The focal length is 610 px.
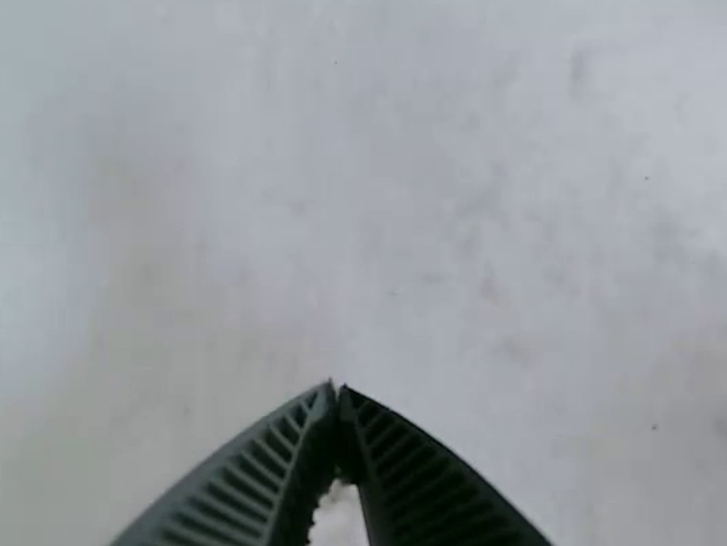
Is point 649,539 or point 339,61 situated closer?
point 649,539

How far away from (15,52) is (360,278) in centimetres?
14.5

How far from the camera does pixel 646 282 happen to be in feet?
0.508

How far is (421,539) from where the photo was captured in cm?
8.8

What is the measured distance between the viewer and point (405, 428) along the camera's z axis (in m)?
0.113

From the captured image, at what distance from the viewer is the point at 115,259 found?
0.185 m

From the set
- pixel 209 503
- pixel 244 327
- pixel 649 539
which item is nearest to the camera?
pixel 209 503

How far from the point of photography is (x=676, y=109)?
0.532 feet

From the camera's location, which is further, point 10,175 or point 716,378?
point 10,175

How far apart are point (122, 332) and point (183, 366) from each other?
2.2cm

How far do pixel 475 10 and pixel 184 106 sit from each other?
0.092 metres

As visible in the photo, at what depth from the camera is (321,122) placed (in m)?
0.182

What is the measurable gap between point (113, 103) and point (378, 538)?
0.163 metres

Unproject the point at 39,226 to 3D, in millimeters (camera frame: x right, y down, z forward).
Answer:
(-101, -14, 193)

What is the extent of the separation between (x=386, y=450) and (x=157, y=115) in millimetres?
135

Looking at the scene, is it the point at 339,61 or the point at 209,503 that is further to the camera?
the point at 339,61

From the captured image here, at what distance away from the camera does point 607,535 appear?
0.145 m

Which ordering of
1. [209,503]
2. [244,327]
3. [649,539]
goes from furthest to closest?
[244,327] → [649,539] → [209,503]

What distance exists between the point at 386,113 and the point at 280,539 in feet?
0.407

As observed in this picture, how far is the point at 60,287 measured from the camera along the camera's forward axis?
187 mm

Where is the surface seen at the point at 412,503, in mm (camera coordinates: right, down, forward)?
(8, 36, 95)

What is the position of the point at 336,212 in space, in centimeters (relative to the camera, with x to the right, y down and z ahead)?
(-0.8, -1.7, 17.5)

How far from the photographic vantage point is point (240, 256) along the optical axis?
0.584 feet
